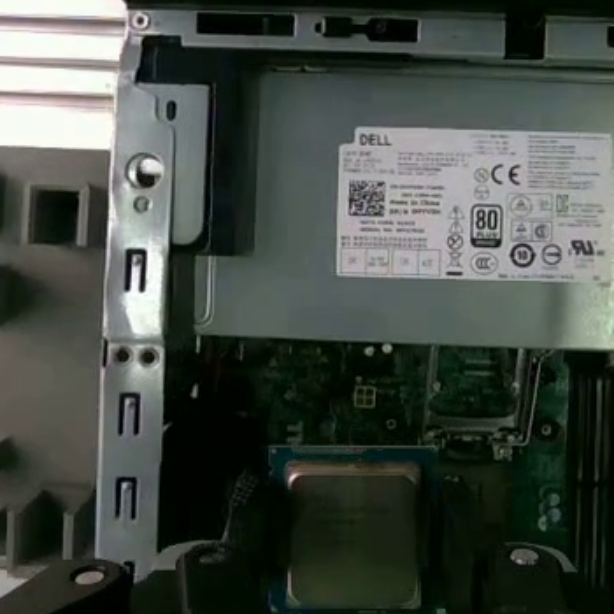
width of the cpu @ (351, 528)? My estimate is 2.9 cm.
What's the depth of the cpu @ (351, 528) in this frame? 14.9 cm or so.
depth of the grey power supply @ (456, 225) The camera is 19.7 cm from the grey power supply @ (456, 225).
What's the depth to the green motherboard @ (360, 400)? It's about 32.7 cm away.
